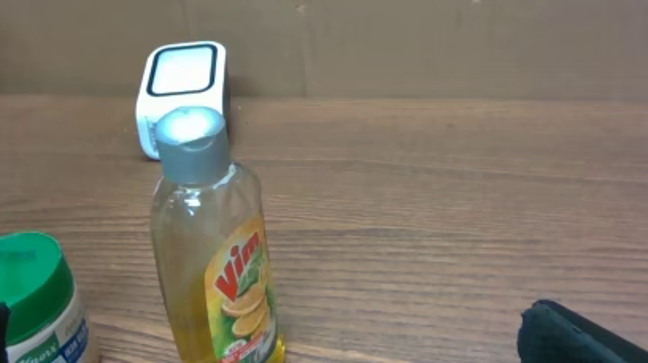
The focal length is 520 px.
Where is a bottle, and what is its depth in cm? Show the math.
Location: (213, 270)
Endpoints: (158, 267), (268, 250)
Span in pixels = sqrt((268 - 158)^2 + (267 - 250)^2) = 111 px
Actual span ≈ 5.2 cm
Distance from the camera = focal length * actual span / span in pixels = 520 * 5.2 / 111 = 24.4 cm
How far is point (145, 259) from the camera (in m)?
0.40
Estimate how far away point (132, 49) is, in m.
0.69
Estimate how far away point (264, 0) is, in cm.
60.7
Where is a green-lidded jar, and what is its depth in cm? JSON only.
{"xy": [16, 271], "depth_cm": 25.6}
